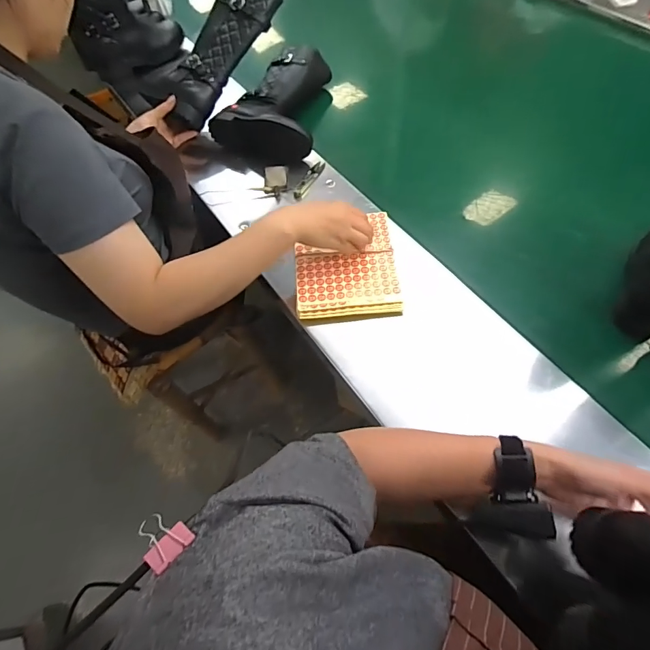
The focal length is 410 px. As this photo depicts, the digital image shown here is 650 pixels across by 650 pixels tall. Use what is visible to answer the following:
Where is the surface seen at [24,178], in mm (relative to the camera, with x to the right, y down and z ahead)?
(-324, -159, 448)

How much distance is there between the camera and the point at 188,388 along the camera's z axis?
1.37 meters

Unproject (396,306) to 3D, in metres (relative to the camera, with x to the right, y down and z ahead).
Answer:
(0.106, -0.028, 0.612)

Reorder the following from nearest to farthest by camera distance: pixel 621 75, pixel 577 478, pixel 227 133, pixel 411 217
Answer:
pixel 577 478 → pixel 227 133 → pixel 621 75 → pixel 411 217

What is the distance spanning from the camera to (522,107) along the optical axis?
1.38m

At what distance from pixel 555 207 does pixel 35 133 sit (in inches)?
56.93

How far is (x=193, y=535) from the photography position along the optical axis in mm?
240

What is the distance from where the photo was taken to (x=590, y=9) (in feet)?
3.60

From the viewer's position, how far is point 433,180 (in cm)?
178.2

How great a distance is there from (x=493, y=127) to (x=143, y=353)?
1.41 metres

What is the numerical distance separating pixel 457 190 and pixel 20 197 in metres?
1.60

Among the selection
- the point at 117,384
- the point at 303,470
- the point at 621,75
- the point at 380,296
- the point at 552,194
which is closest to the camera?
the point at 303,470

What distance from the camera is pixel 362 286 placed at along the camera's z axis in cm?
62.6

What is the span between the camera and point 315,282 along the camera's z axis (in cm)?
63.1

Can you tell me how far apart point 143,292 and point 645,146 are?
50.87 inches

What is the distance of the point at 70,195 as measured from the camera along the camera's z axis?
48.5cm

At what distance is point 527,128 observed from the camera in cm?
139.3

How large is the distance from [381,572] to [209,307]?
0.41 meters

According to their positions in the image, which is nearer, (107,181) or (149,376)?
(107,181)

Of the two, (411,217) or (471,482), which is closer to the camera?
(471,482)

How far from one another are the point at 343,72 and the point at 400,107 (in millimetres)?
919

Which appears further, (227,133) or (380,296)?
(227,133)

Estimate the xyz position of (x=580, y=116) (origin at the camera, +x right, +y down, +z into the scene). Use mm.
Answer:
(761, -619, 1233)
